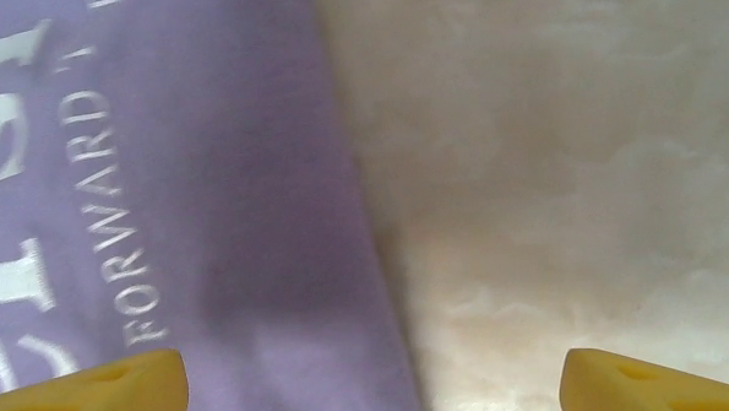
In the wrist camera, up or down from the end effector centerline, how far is the bundled lavender-purple cotton t-shirt at (168, 192)? (in cm)

up 2.4

How far is it, along the gripper's heading, from the fingertips to the bundled lavender-purple cotton t-shirt at (168, 192)? (in cm)

3.2

Does the bundled lavender-purple cotton t-shirt at (168, 192) appear on the right-hand side relative to the gripper? (Y/N)

N

